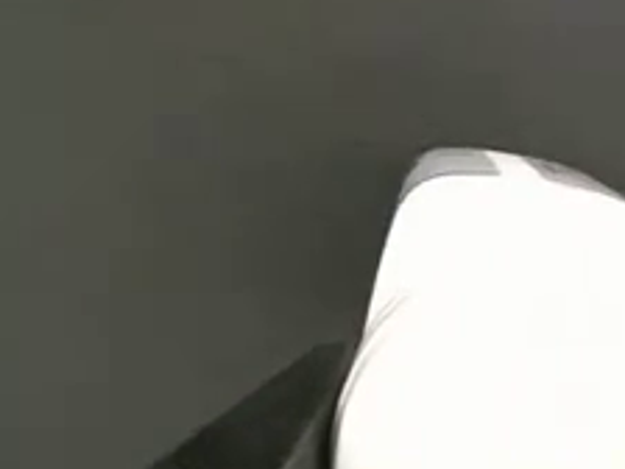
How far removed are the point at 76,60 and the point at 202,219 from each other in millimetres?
35

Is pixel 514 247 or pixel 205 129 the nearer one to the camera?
pixel 514 247

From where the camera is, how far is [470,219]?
0.352 ft

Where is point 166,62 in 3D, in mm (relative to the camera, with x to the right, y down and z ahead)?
(-25, -30, 161)

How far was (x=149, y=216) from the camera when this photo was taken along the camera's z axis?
16.5 centimetres

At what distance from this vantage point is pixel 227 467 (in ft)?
0.239

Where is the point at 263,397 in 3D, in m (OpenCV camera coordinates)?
(-0.004, 0.016, 0.088)

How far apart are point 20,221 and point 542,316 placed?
113 millimetres

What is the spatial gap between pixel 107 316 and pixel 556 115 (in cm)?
8.8

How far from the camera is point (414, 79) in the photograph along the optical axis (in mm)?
157

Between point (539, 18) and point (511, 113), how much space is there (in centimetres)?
1.7

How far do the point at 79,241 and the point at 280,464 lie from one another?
10.3 cm

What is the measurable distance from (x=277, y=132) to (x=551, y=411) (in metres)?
0.090

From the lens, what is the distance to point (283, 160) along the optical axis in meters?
0.161

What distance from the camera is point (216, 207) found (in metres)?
0.164

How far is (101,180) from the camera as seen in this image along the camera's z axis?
0.165m

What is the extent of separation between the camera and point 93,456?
174 mm

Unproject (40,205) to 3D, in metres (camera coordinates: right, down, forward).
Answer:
(-0.047, -0.005, 0.167)

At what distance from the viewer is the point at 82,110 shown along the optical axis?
164 mm

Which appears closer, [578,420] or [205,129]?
[578,420]
